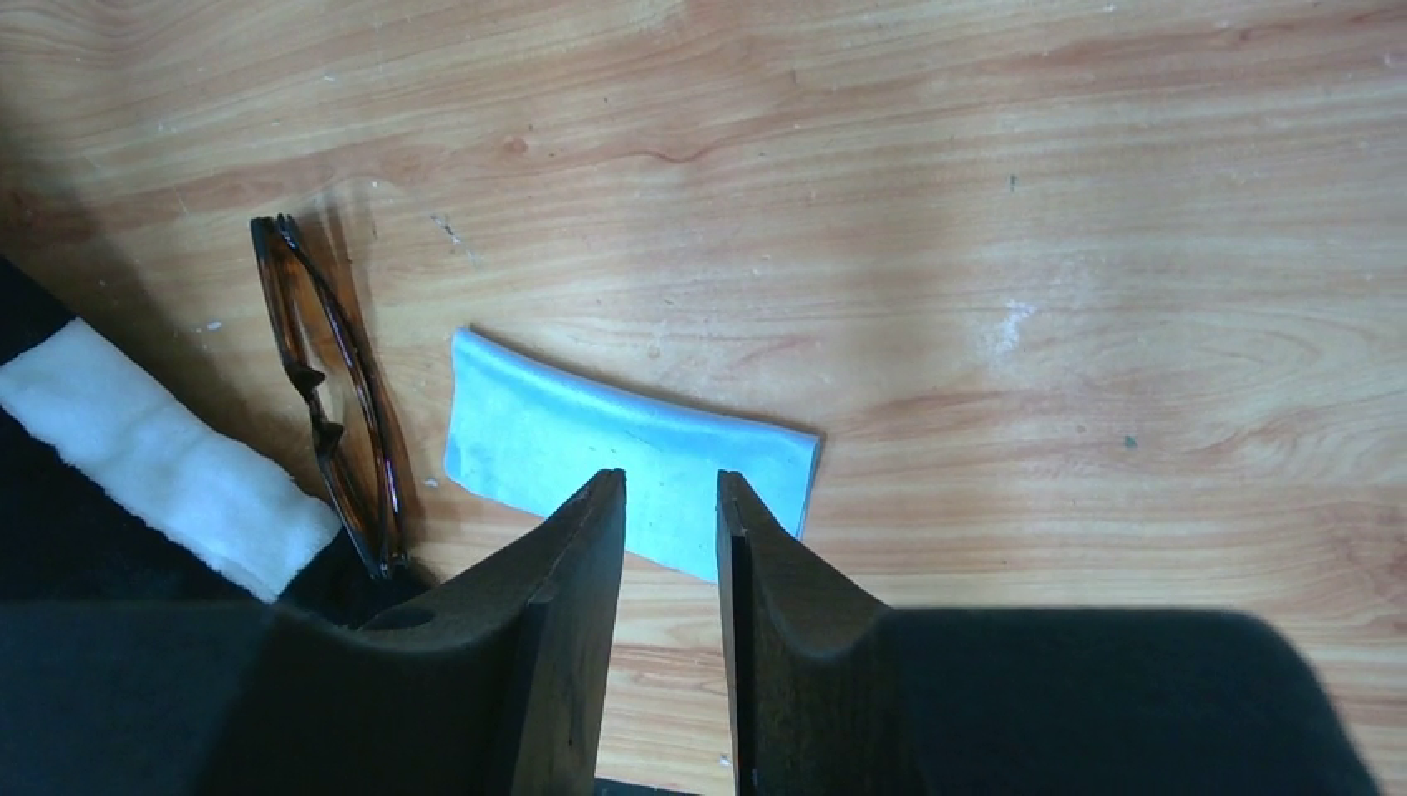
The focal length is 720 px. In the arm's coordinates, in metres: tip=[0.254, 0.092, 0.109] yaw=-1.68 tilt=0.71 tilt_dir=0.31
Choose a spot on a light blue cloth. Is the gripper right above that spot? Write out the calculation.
Light blue cloth: at (550, 427)
Where the gripper would land: (775, 392)
Offset right in the image ≈ -0.085 m
Offset up in the image ≈ -0.019 m
Image right, in the arm's axes = (cos(yaw), sin(yaw)) = (cos(-1.68), sin(-1.68)) = (-0.109, -0.994)
Image up, in the arm's axes = (-sin(yaw), cos(yaw)) = (0.994, -0.109)
Move = offset right × image right + offset up × image up = -0.085 × (-0.109, -0.994) + (-0.019) × (0.994, -0.109) = (-0.010, 0.087) m
New position = tip + move = (0.254, 0.092) + (-0.010, 0.087) = (0.244, 0.179) m
Length of the move = √((-0.010)² + 0.087²) = 0.088 m
Lined up (within 0.02 m)? 0.088 ≥ 0.02, so no
